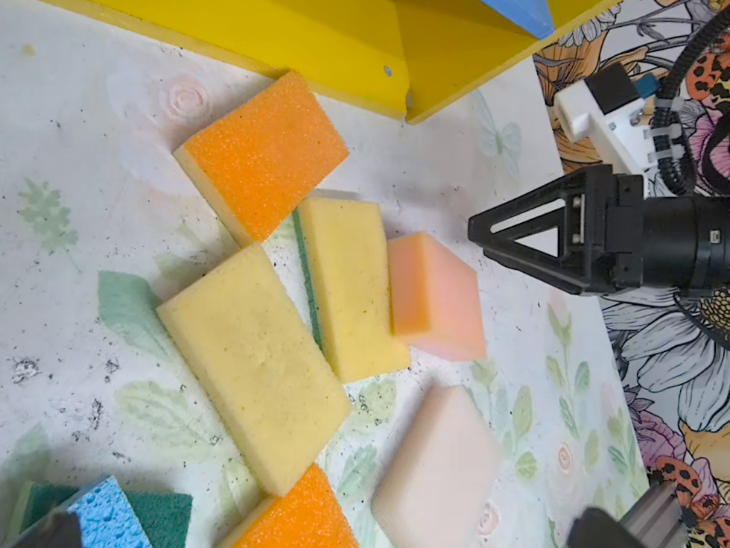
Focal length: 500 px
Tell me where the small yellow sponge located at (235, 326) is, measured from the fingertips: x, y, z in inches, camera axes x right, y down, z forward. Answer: [-2.0, -0.6, 7.2]
